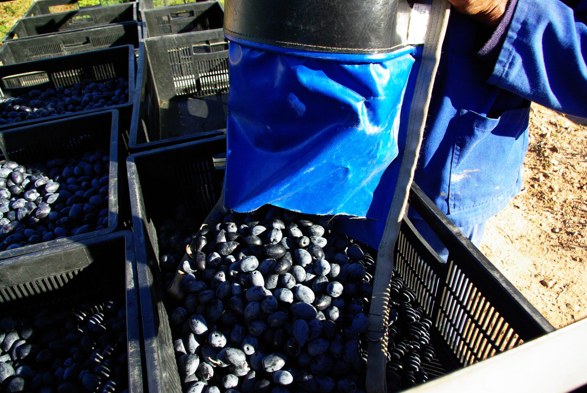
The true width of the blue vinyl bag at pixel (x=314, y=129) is 23.7 centimeters.
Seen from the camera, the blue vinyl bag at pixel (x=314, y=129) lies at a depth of 61.6 centimeters.
